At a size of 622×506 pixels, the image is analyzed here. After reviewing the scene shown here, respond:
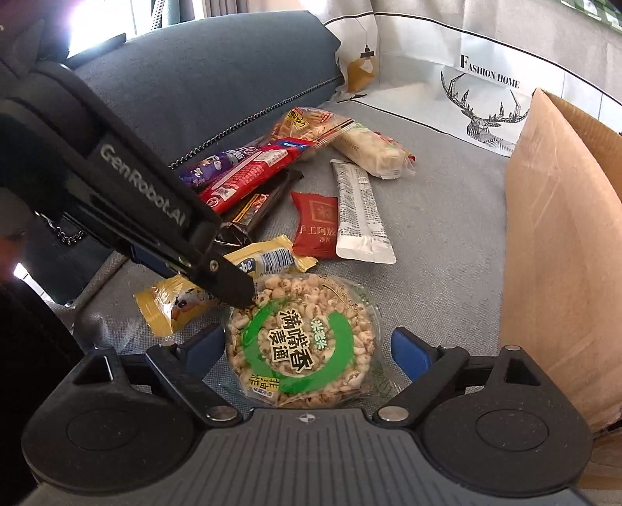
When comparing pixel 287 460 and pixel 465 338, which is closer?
pixel 287 460

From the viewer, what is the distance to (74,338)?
0.547 feet

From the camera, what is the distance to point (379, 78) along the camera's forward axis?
1.568ft

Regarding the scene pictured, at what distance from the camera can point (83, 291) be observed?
0.184 metres

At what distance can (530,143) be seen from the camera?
8.39 inches

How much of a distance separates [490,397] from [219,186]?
0.244 metres

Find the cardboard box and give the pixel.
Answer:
[563, 241]

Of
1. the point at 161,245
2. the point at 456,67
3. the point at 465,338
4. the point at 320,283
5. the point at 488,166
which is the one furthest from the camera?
the point at 456,67

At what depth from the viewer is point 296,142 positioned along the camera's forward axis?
0.262m

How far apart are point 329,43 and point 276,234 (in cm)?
38.2

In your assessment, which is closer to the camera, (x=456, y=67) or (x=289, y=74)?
(x=289, y=74)

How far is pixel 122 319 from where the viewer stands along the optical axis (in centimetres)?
18.1

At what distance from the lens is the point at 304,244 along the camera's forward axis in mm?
210

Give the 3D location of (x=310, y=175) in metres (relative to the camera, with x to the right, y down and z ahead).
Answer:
(0.002, -0.087, 0.289)

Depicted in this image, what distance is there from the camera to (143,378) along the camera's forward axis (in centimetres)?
7.7

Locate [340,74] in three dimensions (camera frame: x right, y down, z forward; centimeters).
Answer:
(6.2, -35.3, 46.8)

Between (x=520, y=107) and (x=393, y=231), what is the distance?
1.493 ft
